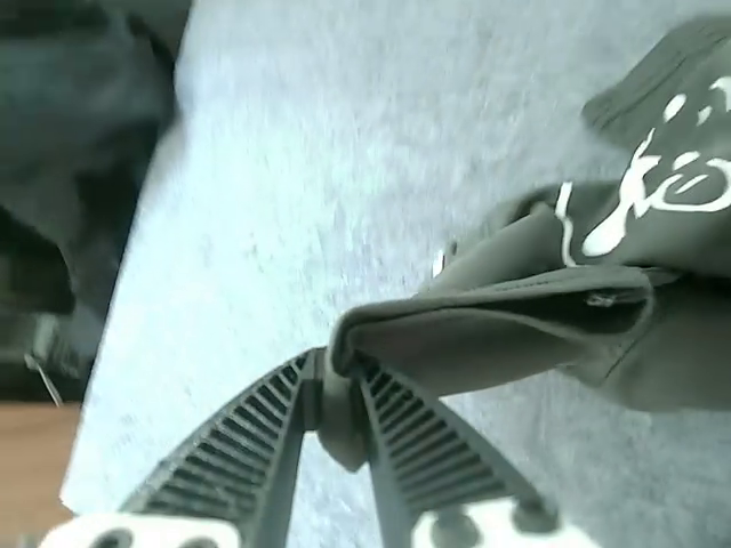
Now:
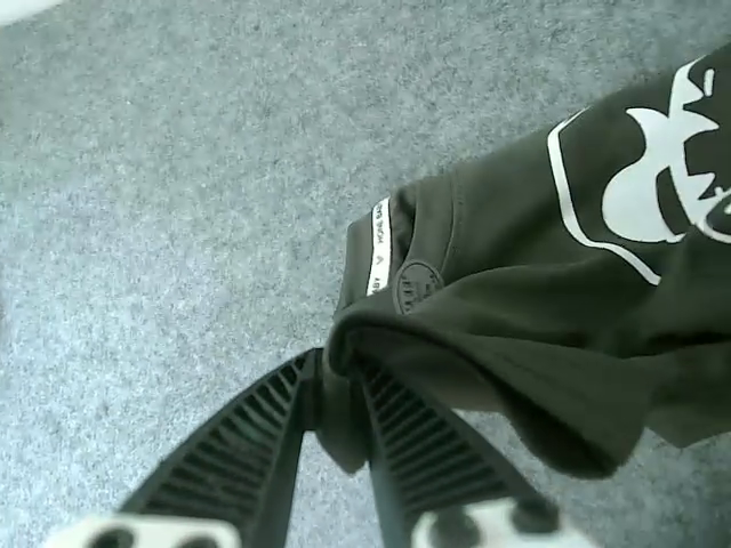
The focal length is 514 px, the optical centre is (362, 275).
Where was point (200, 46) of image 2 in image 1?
out of view
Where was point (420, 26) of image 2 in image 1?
out of view
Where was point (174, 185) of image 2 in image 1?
[376, 77]
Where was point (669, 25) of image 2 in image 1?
out of view
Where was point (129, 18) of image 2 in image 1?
out of view
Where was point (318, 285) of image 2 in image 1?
[485, 204]
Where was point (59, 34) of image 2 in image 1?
out of view
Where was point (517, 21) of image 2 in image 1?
out of view
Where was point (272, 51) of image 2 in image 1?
out of view
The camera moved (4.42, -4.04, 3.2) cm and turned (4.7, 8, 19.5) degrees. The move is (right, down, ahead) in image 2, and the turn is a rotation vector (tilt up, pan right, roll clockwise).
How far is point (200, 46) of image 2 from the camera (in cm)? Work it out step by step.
Same point in image 1: out of view, so can't triangulate
Depth by eye ≈ 37.5 cm
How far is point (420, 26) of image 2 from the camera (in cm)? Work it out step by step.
Same point in image 1: out of view, so can't triangulate
Depth by eye ≈ 30.3 cm
